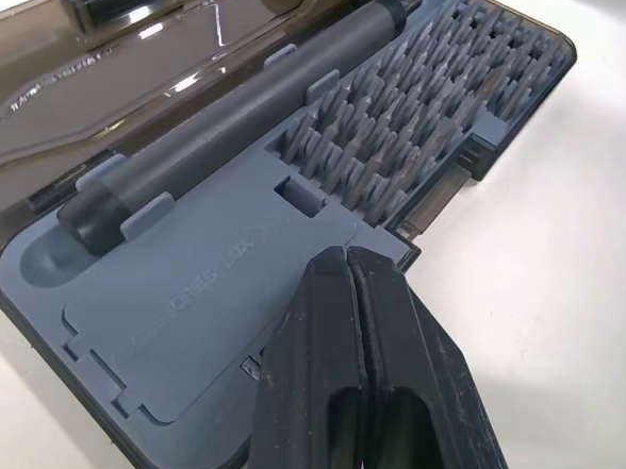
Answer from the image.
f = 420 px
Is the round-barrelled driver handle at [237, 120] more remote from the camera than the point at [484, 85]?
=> no
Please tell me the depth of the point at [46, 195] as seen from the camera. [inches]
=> 4.6 inches
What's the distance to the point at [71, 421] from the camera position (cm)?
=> 10.2 centimetres
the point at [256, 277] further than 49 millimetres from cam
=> yes
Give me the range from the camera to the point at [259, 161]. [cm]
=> 12.4 centimetres
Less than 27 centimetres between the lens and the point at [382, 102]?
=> yes
